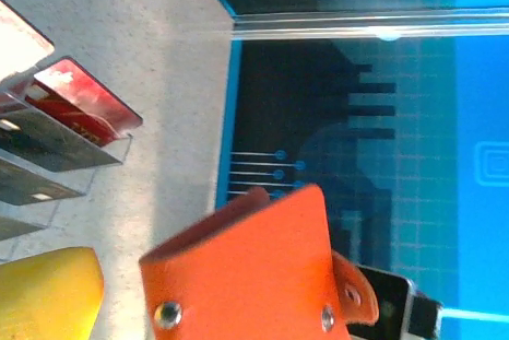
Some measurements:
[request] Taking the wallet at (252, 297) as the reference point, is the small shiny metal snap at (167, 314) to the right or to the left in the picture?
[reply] Left
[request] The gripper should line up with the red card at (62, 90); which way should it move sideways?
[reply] Left
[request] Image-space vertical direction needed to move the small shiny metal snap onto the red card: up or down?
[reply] Up
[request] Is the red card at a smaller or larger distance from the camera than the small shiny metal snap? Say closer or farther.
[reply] Farther
